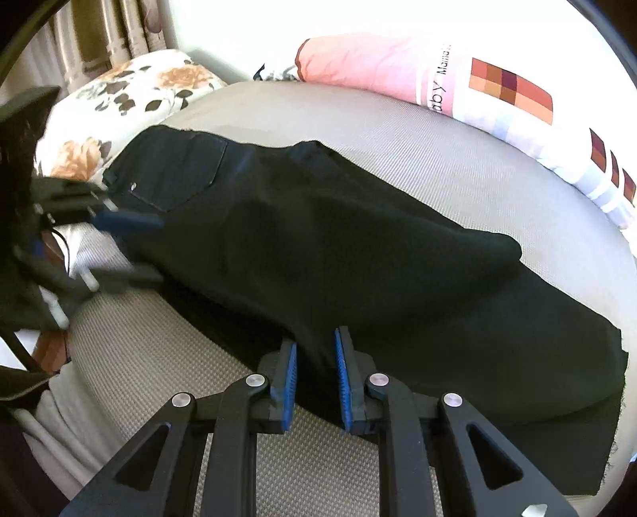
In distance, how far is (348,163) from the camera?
0.252m

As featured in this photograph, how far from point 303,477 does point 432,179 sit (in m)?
0.311

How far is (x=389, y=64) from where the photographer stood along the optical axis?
0.335 meters

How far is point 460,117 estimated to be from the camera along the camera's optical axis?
33.8cm

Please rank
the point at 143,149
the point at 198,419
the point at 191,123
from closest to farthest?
1. the point at 198,419
2. the point at 143,149
3. the point at 191,123

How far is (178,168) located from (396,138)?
0.295m

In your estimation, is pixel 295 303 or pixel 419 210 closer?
pixel 295 303

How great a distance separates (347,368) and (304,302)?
0.274 feet

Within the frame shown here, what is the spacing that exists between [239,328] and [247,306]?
0.018 m

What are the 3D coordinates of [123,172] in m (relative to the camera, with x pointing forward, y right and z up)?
(0.248, -0.275, 0.140)

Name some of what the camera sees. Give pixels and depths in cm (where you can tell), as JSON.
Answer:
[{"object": "floral pillow", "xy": [131, 103]}, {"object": "beige textured bed cover", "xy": [167, 357], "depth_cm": 15.7}]

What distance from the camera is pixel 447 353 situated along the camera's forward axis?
0.483 ft

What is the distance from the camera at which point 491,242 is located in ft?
0.545

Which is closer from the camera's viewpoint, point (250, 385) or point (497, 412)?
point (250, 385)

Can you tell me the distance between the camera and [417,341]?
0.505ft

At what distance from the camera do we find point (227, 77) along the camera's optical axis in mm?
648

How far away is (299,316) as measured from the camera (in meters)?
0.161

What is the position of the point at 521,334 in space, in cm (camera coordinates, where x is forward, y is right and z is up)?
(14.4, 16.6, -5.2)
